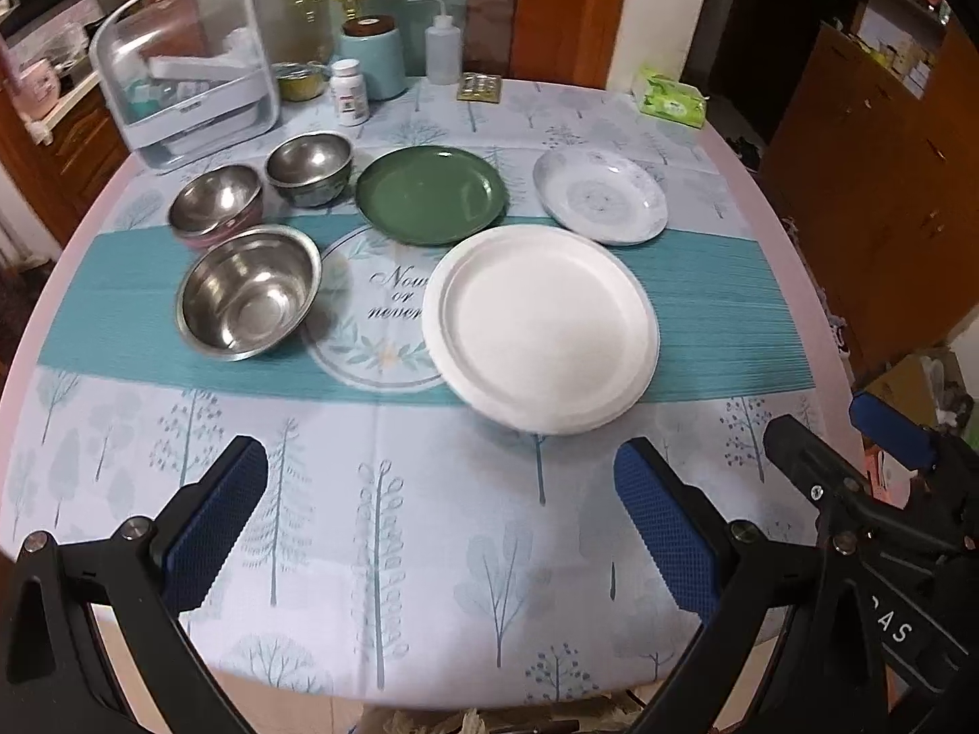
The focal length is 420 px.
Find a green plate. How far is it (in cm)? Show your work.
Location: (431, 195)
Edge pixels: (354, 195), (508, 195)
Span in pixels = 508 - 354 = 154 px
Physical span ≈ 17.7 cm
Depth = focal length * physical span / span in pixels = 420 * 17.7 / 154 = 48.3 cm
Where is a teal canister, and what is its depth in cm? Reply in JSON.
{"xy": [372, 59], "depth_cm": 53.8}
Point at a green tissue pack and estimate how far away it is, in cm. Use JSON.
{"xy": [673, 99], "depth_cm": 58.6}
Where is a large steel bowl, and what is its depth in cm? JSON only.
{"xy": [247, 293], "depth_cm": 39.8}
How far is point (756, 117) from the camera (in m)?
1.99
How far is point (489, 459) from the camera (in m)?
0.32
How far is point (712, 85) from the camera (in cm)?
231.7
